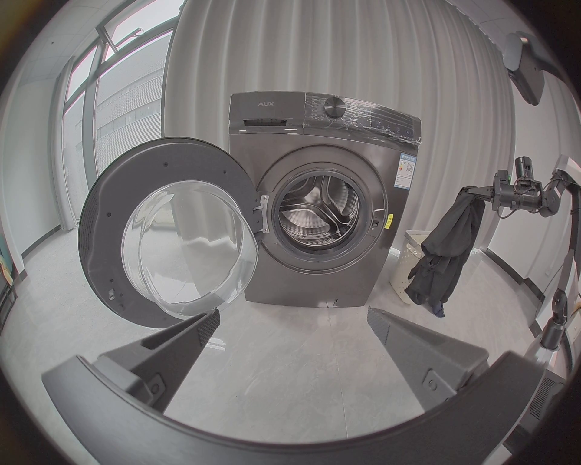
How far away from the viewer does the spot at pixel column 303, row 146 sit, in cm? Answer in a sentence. The distance between the lens and the spot at pixel column 303, row 146 is 39.5 cm.
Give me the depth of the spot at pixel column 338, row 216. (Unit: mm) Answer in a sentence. The spot at pixel column 338, row 216 is at a depth of 794 mm.
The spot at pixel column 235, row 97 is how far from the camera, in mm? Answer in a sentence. The spot at pixel column 235, row 97 is at a depth of 336 mm.
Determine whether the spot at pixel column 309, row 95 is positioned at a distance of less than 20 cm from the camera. no
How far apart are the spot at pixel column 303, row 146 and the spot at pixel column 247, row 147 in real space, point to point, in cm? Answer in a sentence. The segment joining the spot at pixel column 303, row 146 and the spot at pixel column 247, row 147 has a length of 15.7 cm.
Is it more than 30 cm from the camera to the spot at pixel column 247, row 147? yes
